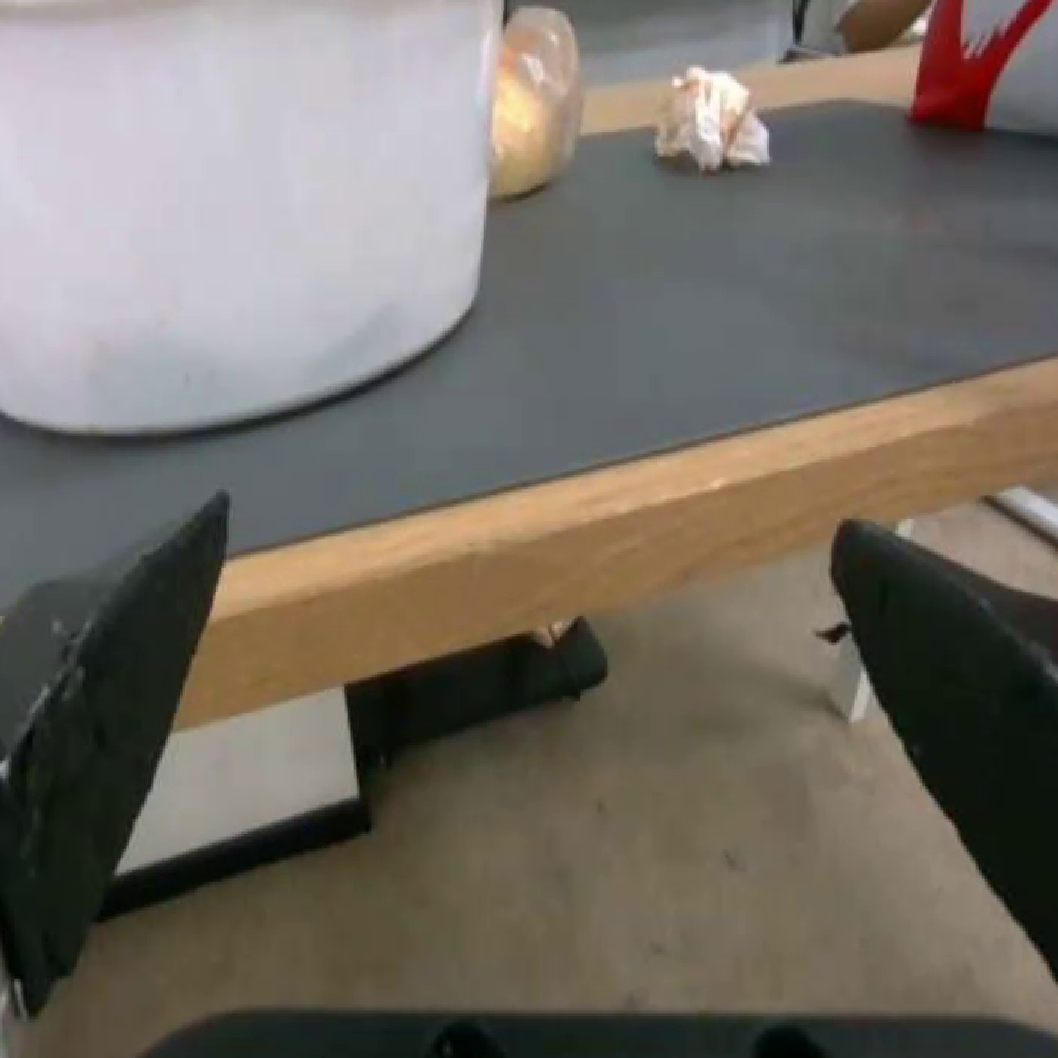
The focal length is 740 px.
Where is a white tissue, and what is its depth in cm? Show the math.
Location: (710, 124)
Edge pixels: (657, 118), (759, 118)
Size in the image = 759 - 657 = 102 px
Actual size: about 6.3 cm
Depth = focal length * actual size / size in the image = 740 * 6.3 / 102 = 45.7 cm
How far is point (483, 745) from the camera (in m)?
1.214
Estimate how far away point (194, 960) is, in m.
0.998
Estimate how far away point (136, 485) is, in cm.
19.5
